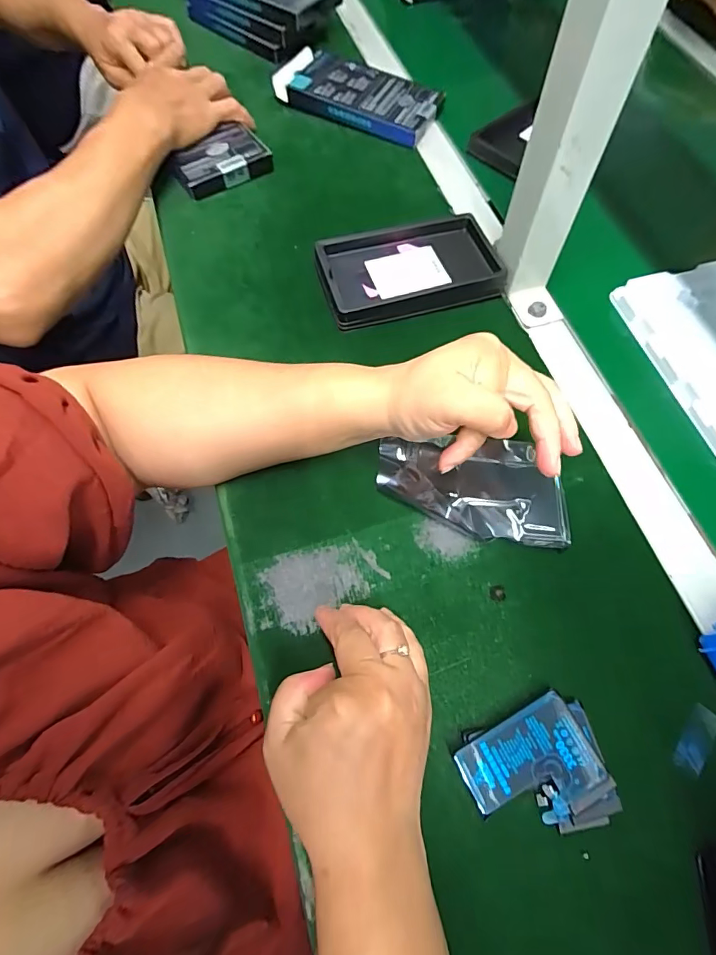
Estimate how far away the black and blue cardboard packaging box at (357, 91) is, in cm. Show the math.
Edge pixels: (278, 70), (432, 123)
Real size ≈ 19.3 cm
Size in pixels = √((432 − 278)² + (123 − 70)²) = 163 px
Focal length ≈ 440 px
Depth = focal length × real size ÷ size in pixels = 440 × 19.3 ÷ 163 = 52.1 cm
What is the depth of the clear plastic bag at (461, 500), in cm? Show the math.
Edge pixels: (375, 481), (563, 497)
Real size ≈ 14.3 cm
Size in pixels = √((563 − 375)² + (497 − 481)²) = 189 px
Depth = focal length × real size ÷ size in pixels = 440 × 14.3 ÷ 189 = 33.3 cm
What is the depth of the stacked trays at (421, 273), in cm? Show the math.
Edge pixels: (324, 290), (497, 257)
Real size ≈ 16.4 cm
Size in pixels = √((497 − 324)² + (290 − 257)²) = 176 px
Depth = focal length × real size ÷ size in pixels = 440 × 16.4 ÷ 176 = 41.0 cm
